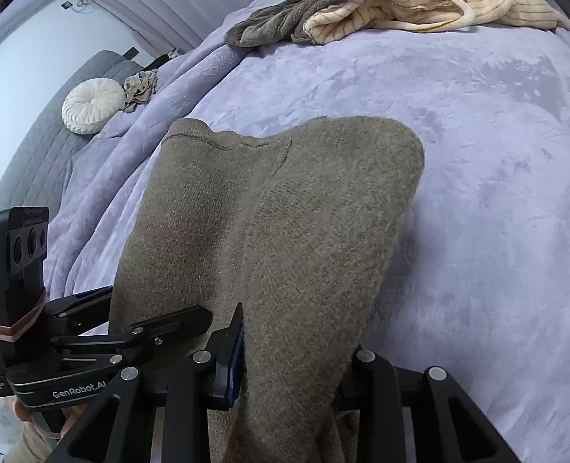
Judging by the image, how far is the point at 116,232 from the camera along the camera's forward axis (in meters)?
0.415

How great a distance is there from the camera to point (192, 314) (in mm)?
136

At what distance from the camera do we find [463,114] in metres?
0.163

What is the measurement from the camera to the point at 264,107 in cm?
31.5

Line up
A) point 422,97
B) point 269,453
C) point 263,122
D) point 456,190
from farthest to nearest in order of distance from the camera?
point 263,122 → point 422,97 → point 456,190 → point 269,453

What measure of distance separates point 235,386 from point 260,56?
22.68 inches

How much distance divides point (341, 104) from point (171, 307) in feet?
0.822

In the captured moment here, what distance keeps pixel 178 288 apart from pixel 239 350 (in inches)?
3.13

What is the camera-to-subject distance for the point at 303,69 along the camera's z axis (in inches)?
12.34

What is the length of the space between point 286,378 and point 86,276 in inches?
22.76

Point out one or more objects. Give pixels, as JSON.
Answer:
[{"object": "olive sweater", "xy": [320, 232]}]

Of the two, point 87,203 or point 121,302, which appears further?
point 87,203

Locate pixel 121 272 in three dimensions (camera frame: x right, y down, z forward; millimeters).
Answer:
(-115, 27, 145)

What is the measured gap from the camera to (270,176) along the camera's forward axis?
0.507ft

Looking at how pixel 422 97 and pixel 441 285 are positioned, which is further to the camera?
pixel 422 97

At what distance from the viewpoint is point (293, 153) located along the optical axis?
0.146 meters

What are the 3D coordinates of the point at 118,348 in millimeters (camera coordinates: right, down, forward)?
(-88, 60, 96)

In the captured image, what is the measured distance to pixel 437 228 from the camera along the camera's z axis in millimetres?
150
